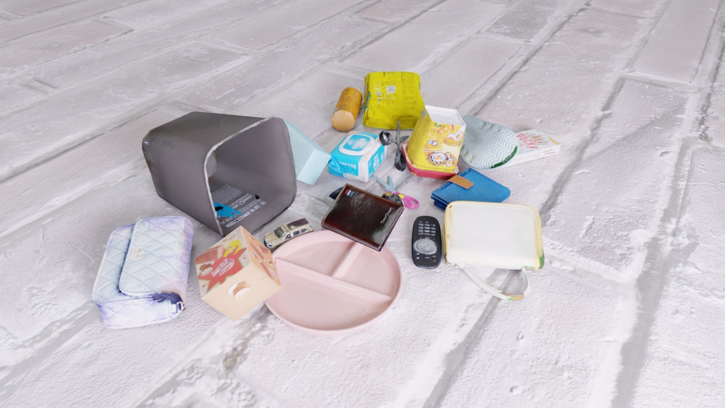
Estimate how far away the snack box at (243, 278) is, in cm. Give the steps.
Edges: (202, 300), (270, 251)
True size ~ 12.8 cm
Size in the image = sqrt((270 - 202)**2 + (300 - 251)**2) = 84 px
Focal length ~ 520 px
Depth = focal length * true size / size in the image = 520 * 12.8 / 84 = 79.2 cm
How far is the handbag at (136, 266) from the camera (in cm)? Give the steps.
Edges: (142, 218), (142, 326)
True size ~ 17.3 cm
Size in the image = 326 - 218 = 108 px
Depth = focal length * true size / size in the image = 520 * 17.3 / 108 = 83.3 cm
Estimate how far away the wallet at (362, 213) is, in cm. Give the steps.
Edges: (332, 204), (393, 229)
True size ~ 11.6 cm
Size in the image = sqrt((393 - 332)**2 + (229 - 204)**2) = 66 px
Depth = focal length * true size / size in the image = 520 * 11.6 / 66 = 91.4 cm
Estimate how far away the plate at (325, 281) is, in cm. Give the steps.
Edges: (266, 300), (394, 300)
True size ~ 20.8 cm
Size in the image = 394 - 266 = 128 px
Depth = focal length * true size / size in the image = 520 * 20.8 / 128 = 84.5 cm
